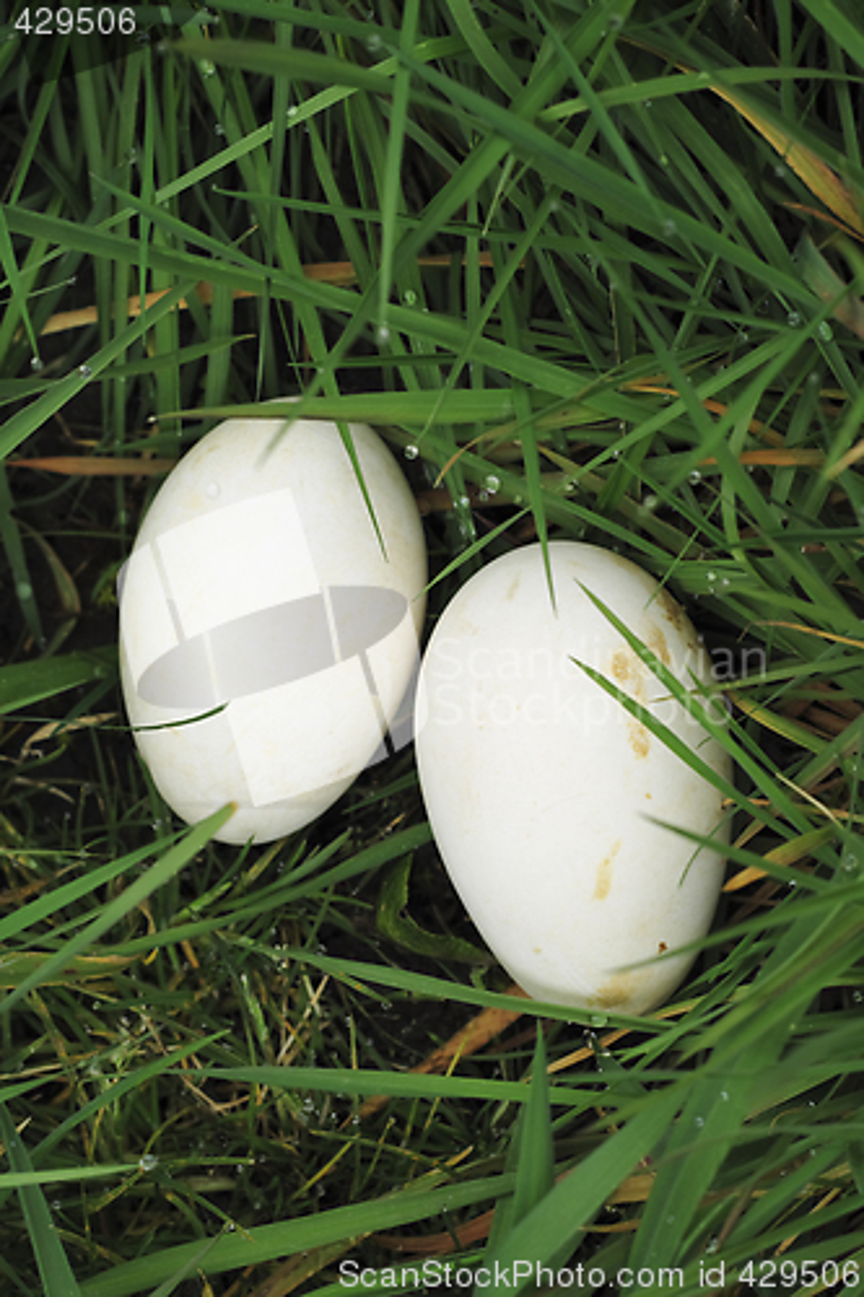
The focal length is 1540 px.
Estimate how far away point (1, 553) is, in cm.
34.7
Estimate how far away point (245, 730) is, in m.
0.28
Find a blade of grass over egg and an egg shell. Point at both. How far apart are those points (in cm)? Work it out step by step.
Blade of grass over egg: pixel (694, 712), depth ≈ 26.3 cm
Egg shell: pixel (572, 776), depth ≈ 27.2 cm
Offset across the image ≈ 2.3 cm
Depth offset = 27.2 - 26.3 = 0.9 cm
Total distance = sqrt(offset across the image^2 + depth offset^2) = sqrt(2.3^2 + 0.9^2) = 2.5 cm
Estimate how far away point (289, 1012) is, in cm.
32.5
